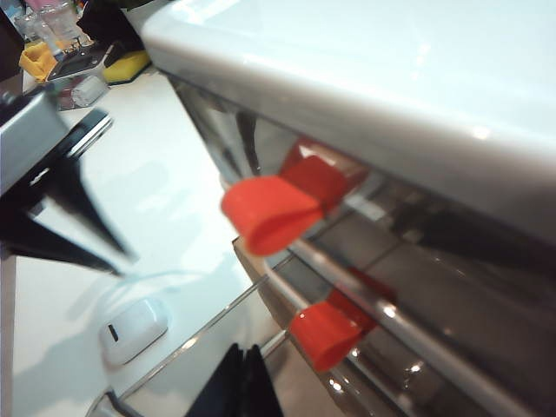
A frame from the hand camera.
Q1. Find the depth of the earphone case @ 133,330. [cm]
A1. 36.2 centimetres

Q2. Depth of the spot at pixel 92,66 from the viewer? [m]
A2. 0.923 metres

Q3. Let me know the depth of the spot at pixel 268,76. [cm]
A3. 6.7 centimetres

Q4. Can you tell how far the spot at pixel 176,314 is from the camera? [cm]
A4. 36.2 centimetres

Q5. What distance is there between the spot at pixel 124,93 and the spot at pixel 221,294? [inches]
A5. 25.8 inches

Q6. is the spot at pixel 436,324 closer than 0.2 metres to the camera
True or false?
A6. true

